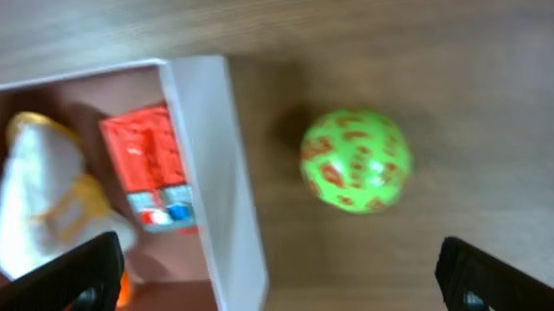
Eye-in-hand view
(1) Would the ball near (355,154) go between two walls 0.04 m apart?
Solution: No.
